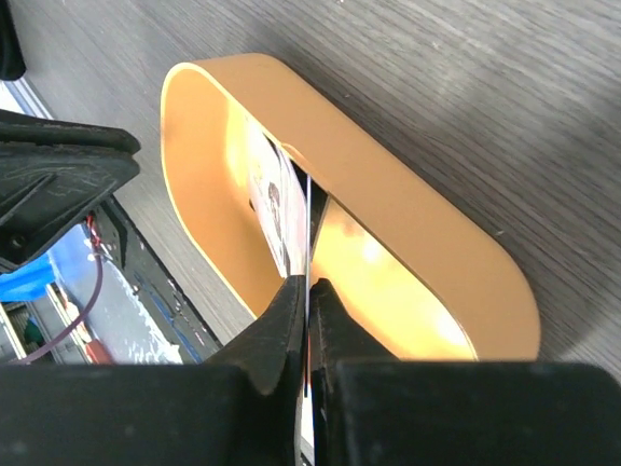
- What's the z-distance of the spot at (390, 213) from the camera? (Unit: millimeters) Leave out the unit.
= 146
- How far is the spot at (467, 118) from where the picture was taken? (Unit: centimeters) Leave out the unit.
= 15.0
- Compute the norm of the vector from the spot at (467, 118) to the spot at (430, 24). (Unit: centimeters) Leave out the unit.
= 3.2
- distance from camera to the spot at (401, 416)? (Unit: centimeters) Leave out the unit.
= 3.2
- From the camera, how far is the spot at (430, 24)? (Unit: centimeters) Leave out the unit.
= 14.7
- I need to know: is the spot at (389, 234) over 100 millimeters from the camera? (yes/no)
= Yes
